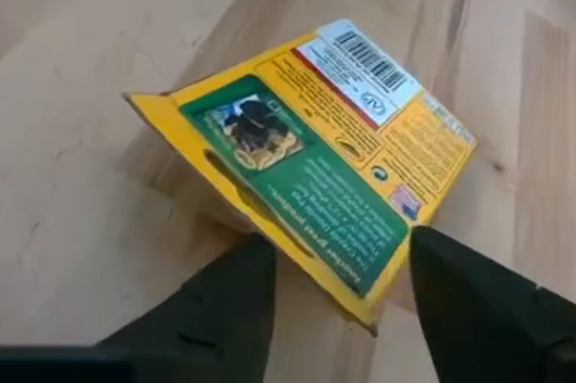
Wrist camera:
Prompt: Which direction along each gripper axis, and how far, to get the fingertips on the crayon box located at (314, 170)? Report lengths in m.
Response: 0.007 metres to the left, 0.006 metres up, 0.030 metres forward.

